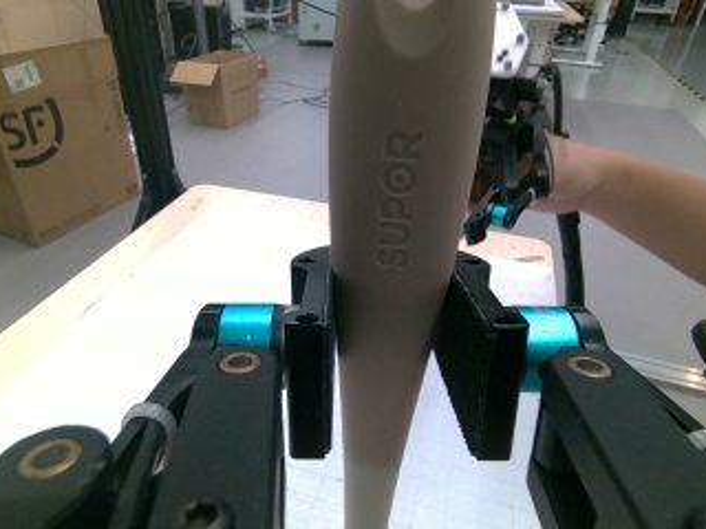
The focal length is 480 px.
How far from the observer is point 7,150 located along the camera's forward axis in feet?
5.002

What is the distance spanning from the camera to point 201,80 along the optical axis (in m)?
2.675

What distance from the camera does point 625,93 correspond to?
153.64 inches

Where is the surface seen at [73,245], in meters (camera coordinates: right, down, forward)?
(-1.051, -0.071, 1.758)

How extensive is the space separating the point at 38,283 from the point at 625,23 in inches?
237.98

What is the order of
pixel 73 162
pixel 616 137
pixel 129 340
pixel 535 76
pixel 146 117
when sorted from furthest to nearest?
1. pixel 616 137
2. pixel 73 162
3. pixel 146 117
4. pixel 129 340
5. pixel 535 76

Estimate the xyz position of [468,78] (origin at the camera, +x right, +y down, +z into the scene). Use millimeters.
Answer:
(17, -28, 71)

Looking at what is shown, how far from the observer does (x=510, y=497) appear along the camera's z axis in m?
0.367

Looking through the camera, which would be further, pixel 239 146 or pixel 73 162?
pixel 239 146

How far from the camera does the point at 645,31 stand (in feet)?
17.420

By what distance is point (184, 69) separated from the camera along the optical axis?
8.809ft

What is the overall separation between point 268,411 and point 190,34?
13.073 feet

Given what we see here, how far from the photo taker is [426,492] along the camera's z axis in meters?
0.366

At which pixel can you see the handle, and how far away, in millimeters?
(391, 221), 82 millimeters

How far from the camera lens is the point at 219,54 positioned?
296.0 cm

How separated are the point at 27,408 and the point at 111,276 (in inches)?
8.26

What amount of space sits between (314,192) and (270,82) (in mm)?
1930

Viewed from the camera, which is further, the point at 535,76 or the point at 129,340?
the point at 129,340
